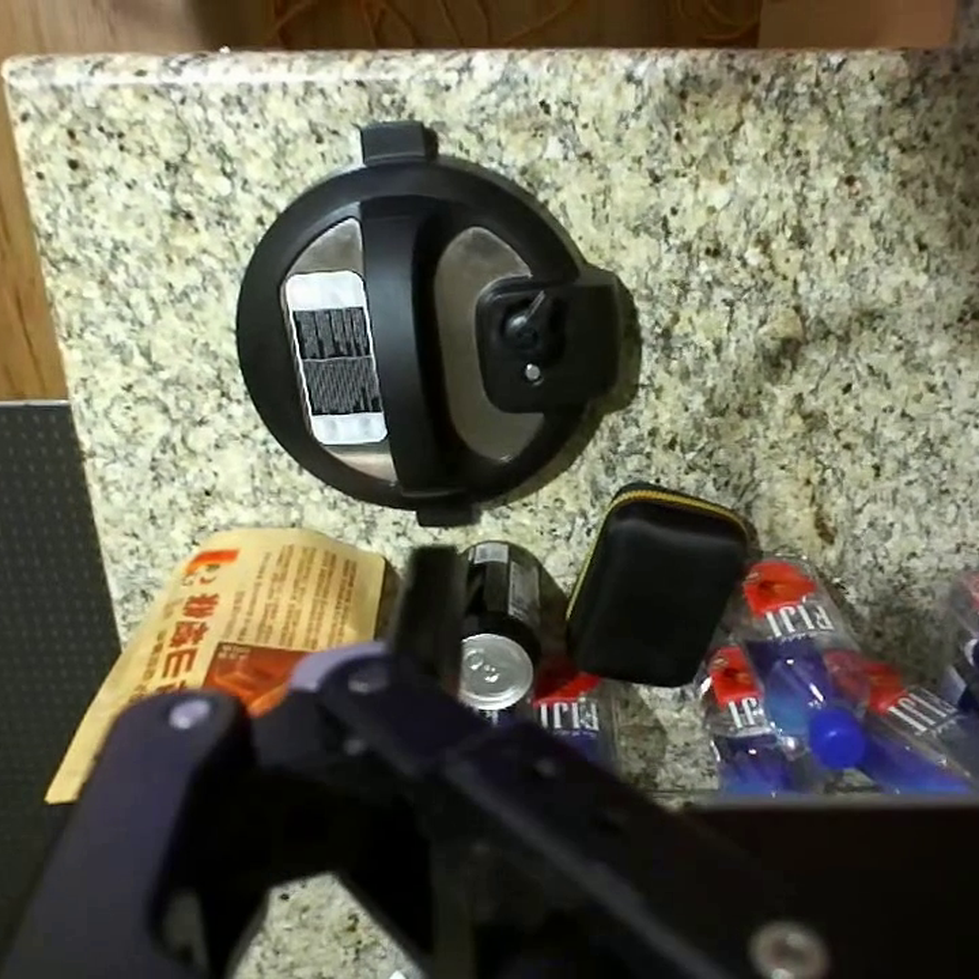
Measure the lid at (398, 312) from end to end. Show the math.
Physical size ~ 21.8 cm
Endpoints: (290, 206), (551, 462)
Size in pixels = sqrt((551 - 290)**2 + (462 - 206)**2) = 366 px
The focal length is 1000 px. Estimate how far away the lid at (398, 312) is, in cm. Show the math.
Distance from the camera = focal length * physical size / size in pixels = 1000 * 21.8 / 366 = 59.6 cm
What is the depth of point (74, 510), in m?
1.614
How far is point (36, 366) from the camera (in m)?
1.533
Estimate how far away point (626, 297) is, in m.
0.636
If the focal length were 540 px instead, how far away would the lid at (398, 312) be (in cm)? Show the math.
Distance from the camera = focal length * physical size / size in pixels = 540 * 21.8 / 366 = 32.2 cm
